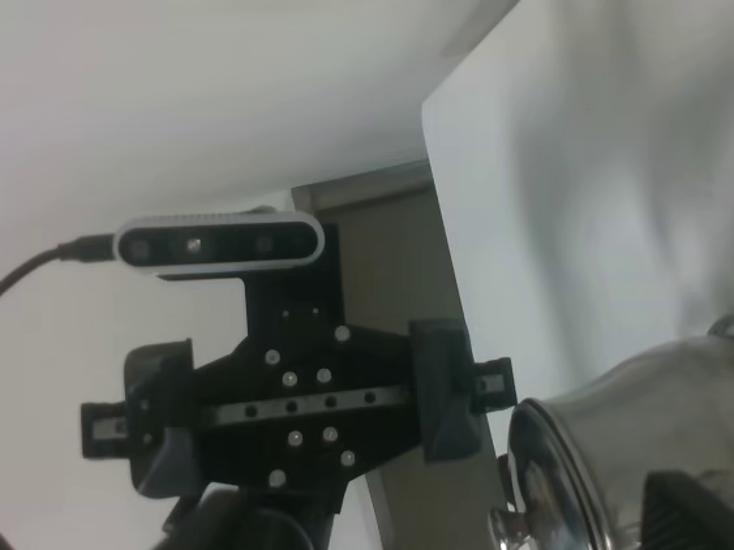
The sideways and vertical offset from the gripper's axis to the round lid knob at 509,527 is 2.5 cm to the right and 8.2 cm down.
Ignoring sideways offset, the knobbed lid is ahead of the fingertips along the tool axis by 9.4 cm.
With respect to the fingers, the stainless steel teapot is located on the right.
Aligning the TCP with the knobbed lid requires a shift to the right.
